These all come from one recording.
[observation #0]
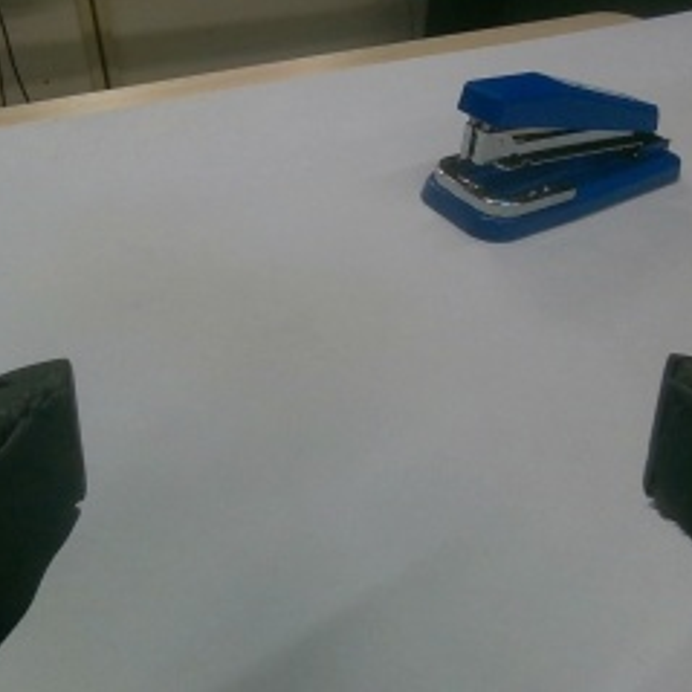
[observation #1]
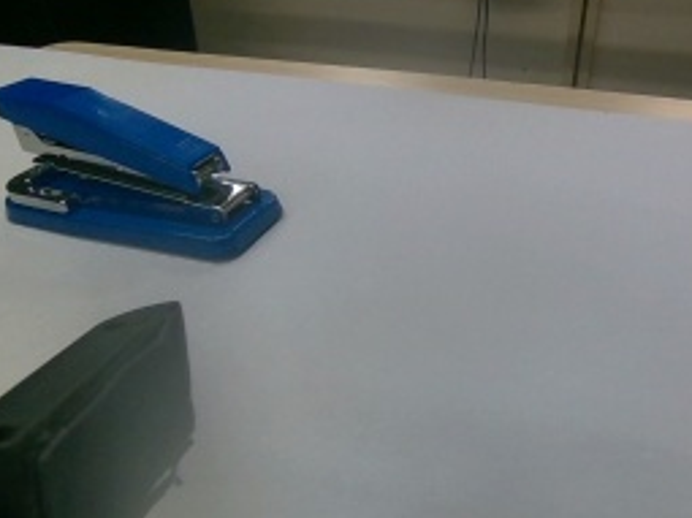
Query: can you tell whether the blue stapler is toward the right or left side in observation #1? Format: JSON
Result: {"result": "left"}
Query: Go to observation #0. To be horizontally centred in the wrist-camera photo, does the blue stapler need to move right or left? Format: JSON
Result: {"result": "left"}
